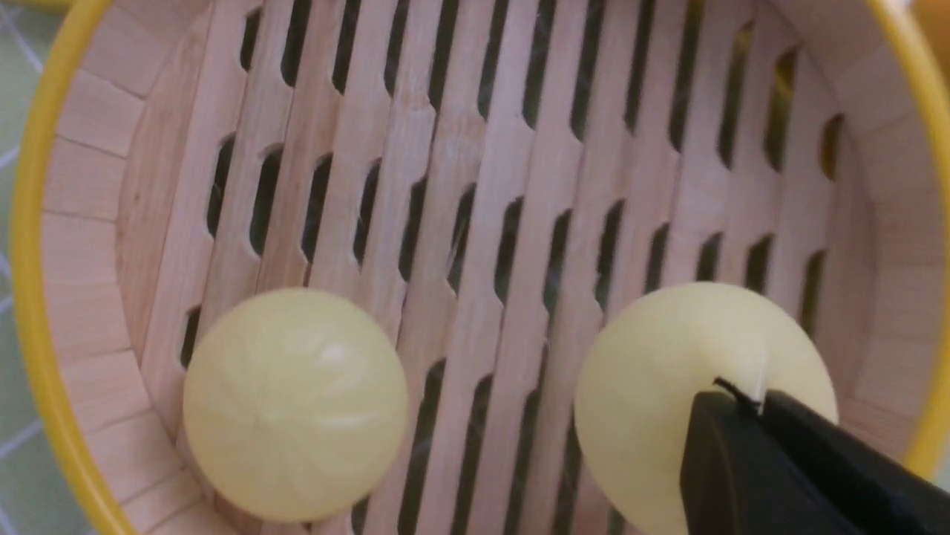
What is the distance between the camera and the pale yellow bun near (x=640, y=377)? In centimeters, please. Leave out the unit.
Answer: 14.4
